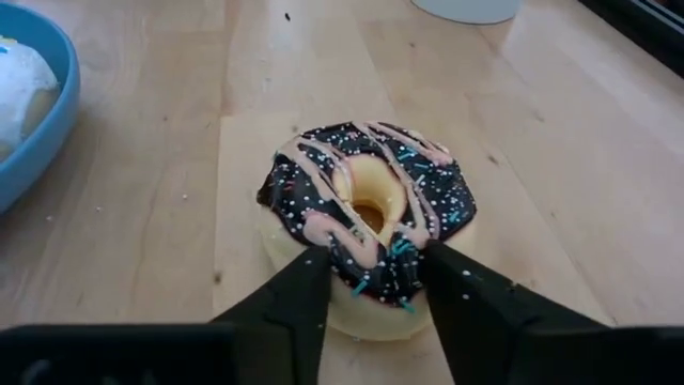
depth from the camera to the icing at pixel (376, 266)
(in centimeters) 9.8
